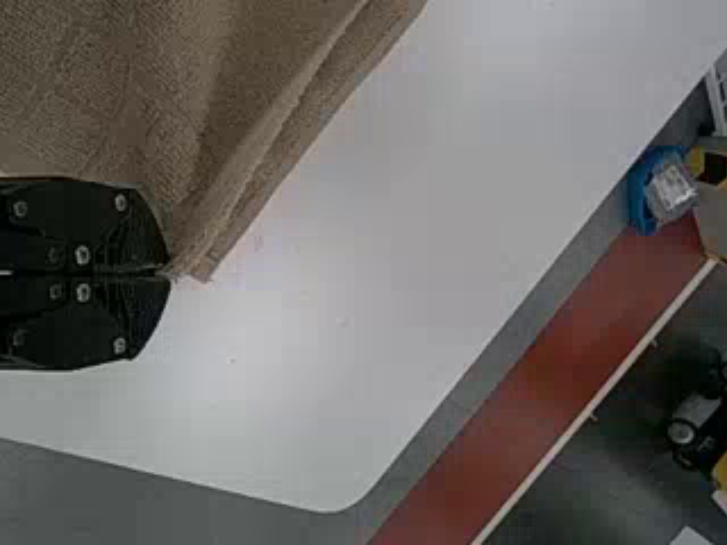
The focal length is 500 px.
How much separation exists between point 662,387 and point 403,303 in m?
3.386

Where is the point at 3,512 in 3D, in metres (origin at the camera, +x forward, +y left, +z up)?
(1.154, 0.886, -0.590)

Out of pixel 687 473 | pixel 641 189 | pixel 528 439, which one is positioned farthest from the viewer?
pixel 687 473

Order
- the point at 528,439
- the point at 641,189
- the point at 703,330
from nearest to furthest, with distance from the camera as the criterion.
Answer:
the point at 641,189, the point at 528,439, the point at 703,330

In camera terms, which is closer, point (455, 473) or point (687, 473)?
point (455, 473)

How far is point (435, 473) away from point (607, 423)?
4.498 ft

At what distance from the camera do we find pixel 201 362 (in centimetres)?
31.6

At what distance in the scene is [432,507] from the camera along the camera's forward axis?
2.287 meters

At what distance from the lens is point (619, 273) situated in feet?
7.309

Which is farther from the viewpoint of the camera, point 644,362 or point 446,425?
point 644,362

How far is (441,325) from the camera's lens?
427 millimetres

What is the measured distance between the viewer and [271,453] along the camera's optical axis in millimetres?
384

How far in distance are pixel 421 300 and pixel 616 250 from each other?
78.88 inches

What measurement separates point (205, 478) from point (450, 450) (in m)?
1.946

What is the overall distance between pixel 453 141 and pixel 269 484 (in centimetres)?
30.3

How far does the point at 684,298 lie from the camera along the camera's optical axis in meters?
2.734

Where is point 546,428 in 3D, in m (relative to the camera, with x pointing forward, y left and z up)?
(2.543, -0.919, -0.787)

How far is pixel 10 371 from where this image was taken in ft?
0.835

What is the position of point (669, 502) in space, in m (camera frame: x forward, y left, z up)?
(4.524, -2.709, -2.052)

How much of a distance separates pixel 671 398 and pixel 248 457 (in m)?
3.689

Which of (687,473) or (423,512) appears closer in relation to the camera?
(423,512)

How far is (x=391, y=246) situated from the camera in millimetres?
362

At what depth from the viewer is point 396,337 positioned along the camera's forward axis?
0.405 m
